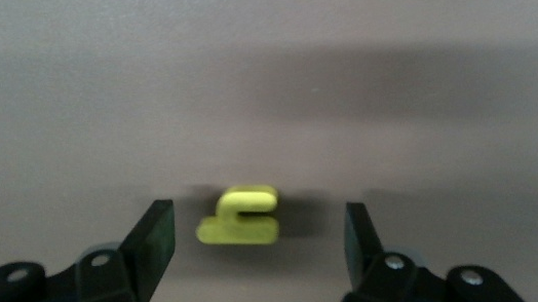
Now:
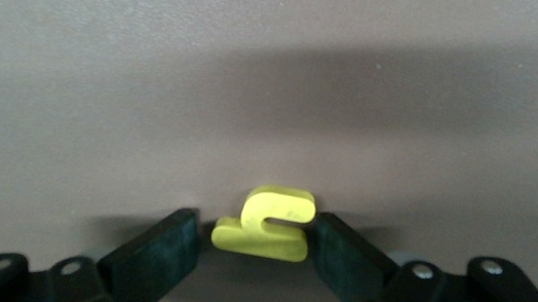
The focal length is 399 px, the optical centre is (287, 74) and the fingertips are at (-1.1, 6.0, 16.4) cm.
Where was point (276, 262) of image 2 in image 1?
[250, 244]
